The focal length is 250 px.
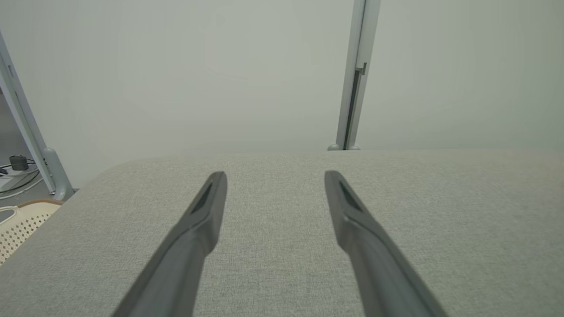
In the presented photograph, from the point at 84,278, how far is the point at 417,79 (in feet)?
2.854

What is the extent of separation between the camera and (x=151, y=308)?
0.055m

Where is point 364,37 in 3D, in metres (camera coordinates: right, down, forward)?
(0.231, -0.340, 0.685)

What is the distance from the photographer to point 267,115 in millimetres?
786

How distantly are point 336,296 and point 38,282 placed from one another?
30.3 centimetres

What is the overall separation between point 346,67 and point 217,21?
38.4 centimetres

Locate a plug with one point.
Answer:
(0, 174)

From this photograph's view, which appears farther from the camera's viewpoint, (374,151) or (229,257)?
(374,151)

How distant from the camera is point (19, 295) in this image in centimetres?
22.8

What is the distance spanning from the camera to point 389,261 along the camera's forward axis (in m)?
0.063

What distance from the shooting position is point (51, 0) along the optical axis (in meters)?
0.601

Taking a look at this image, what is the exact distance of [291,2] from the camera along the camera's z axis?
2.107ft

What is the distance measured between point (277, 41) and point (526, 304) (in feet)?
2.313

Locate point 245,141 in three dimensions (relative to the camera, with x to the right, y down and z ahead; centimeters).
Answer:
(-12.1, -5.8, 82.3)

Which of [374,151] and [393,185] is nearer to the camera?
[393,185]

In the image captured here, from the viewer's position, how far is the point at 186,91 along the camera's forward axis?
73.5cm

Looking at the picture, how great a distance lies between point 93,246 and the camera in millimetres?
280

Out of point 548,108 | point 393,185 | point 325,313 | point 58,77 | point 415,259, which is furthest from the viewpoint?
point 548,108
